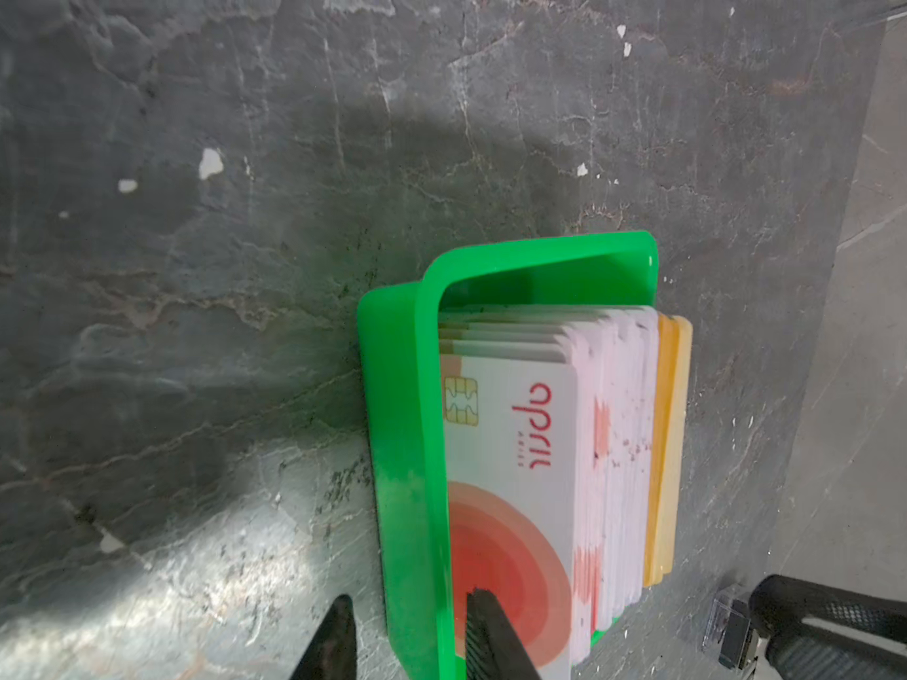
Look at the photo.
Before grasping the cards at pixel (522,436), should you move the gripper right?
Yes
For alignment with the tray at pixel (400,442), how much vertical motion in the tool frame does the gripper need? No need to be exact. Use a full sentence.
To line the gripper up with the tray at pixel (400,442) in its own frame, it must move 1 in up.
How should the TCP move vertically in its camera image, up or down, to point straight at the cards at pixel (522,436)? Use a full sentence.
From the wrist cam's viewpoint, getting the tool on the cards at pixel (522,436) means going up.
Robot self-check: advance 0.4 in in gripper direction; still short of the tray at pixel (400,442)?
Yes
